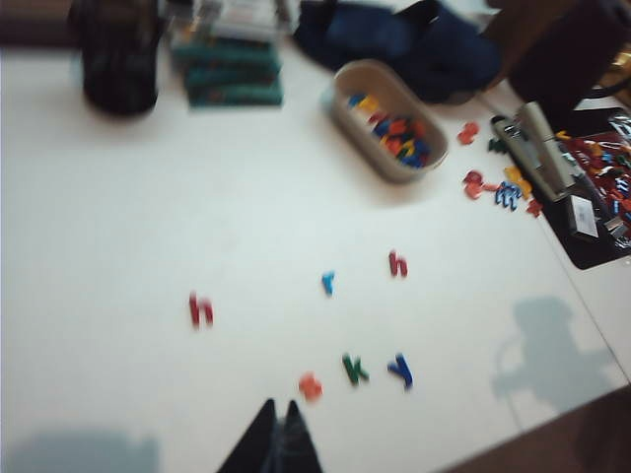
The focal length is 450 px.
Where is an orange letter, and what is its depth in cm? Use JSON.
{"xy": [311, 387], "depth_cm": 46.1}
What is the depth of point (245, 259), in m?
0.509
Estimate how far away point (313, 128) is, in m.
0.628
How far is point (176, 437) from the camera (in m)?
0.410
